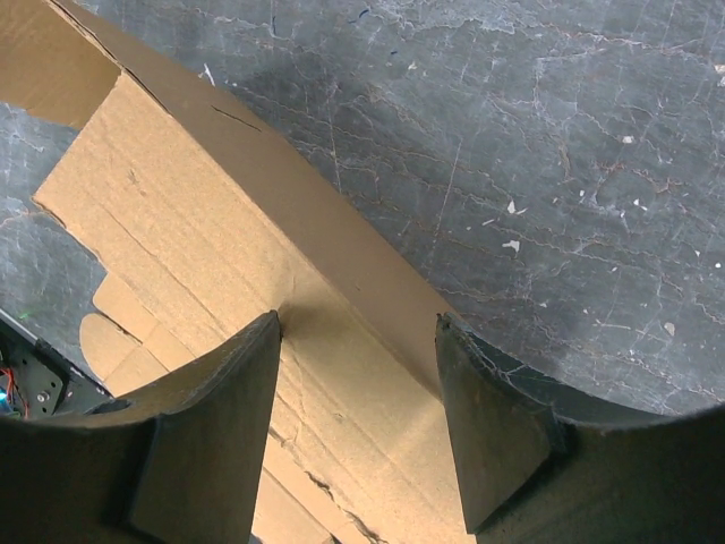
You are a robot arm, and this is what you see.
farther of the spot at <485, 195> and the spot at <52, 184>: spot at <485, 195>
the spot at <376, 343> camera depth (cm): 14.1
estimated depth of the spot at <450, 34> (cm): 27.1
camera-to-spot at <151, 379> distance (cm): 41.8
